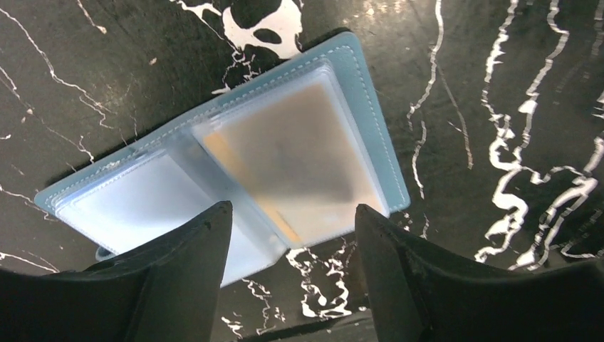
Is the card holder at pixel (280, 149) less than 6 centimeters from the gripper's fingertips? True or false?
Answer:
True.
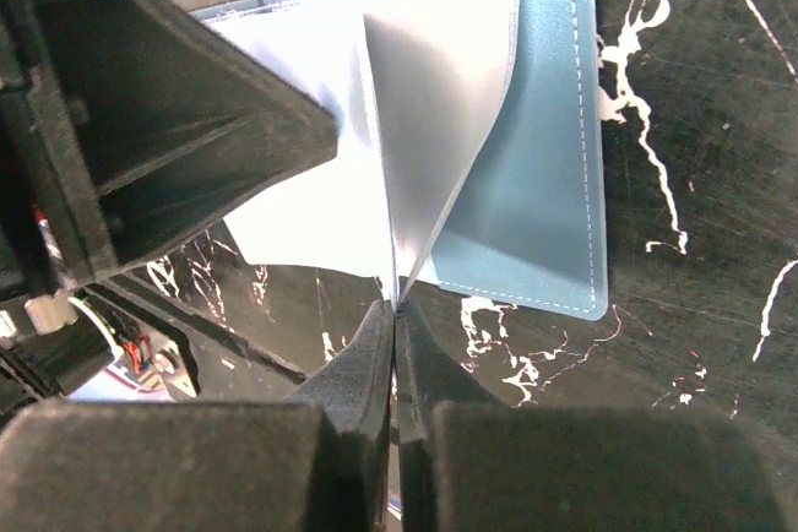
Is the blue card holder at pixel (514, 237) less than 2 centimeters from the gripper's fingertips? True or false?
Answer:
False.
